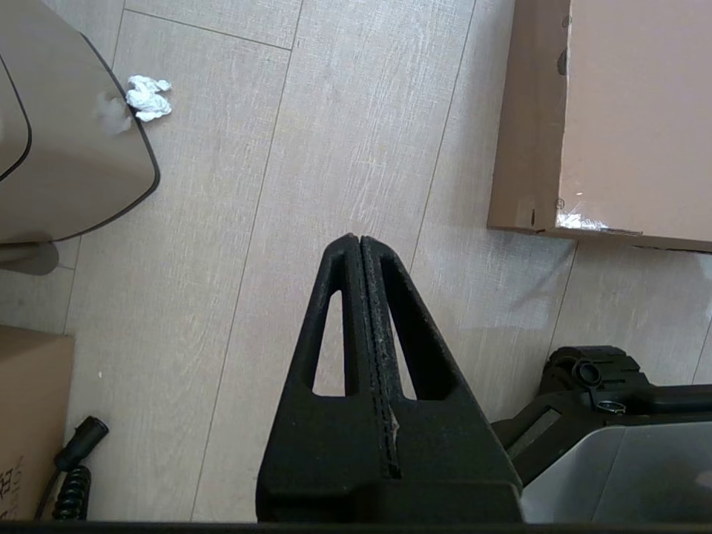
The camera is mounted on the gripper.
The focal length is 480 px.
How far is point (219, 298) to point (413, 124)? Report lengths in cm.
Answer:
34.6 centimetres
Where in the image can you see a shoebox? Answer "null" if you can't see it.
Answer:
(673, 110)
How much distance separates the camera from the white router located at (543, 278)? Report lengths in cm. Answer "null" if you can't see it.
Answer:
null
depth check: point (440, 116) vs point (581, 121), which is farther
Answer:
point (440, 116)
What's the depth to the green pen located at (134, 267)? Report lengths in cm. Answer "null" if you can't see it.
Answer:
null
